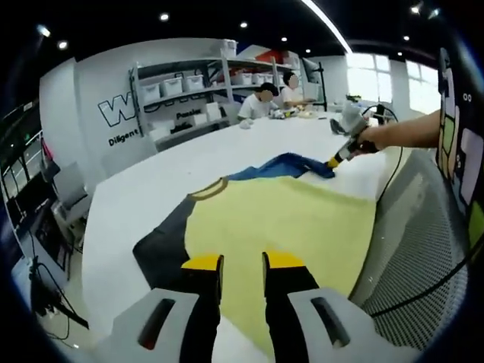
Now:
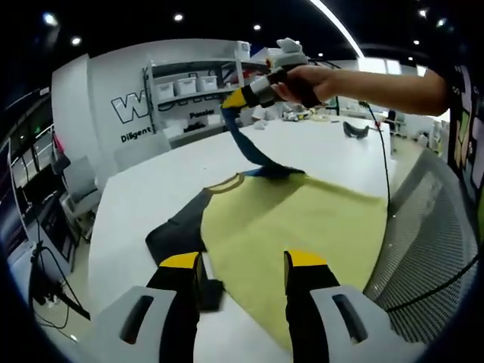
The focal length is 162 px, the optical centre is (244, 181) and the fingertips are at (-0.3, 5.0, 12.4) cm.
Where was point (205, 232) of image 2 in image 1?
[188, 242]
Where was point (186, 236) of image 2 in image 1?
[171, 246]
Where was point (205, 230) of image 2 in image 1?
[189, 240]
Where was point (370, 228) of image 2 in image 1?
[357, 232]
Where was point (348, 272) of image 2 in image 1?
[333, 278]
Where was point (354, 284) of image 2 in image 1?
[339, 290]
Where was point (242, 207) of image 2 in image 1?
[226, 213]
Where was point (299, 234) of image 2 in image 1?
[284, 240]
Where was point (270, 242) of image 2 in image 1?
[253, 249]
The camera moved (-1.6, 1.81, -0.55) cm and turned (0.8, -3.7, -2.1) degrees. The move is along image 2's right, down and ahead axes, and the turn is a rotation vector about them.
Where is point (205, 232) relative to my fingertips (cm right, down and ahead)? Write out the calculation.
In image 1: (188, 242)
Lens distortion: small
Corrected for the turn = (188, 242) rotated by (-0.8, 3.7, 2.1) degrees = (197, 241)
Disparity in y = 241 - 232 = 9 px, too small to triangulate
Depth by eye ≈ 29.1 cm
Right of the camera ≈ -7.6 cm
Down from the camera ≈ 9.8 cm
From the fingertips = (right, down, depth) - fingertips = (-7.6, 9.8, 29.1) - (-0.3, 5.0, 12.4) = (-7.3, 4.8, 16.7) cm
Between the fingers? no
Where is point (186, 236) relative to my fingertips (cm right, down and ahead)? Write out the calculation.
In image 1: (171, 246)
Lens distortion: too large to triangulate
Depth by eye ≈ 28.5 cm
Right of the camera ≈ -11.4 cm
Down from the camera ≈ 10.7 cm
From the fingertips = (right, down, depth) - fingertips = (-11.4, 10.7, 28.5) - (-0.3, 5.0, 12.4) = (-11.1, 5.7, 16.1) cm
Between the fingers? no
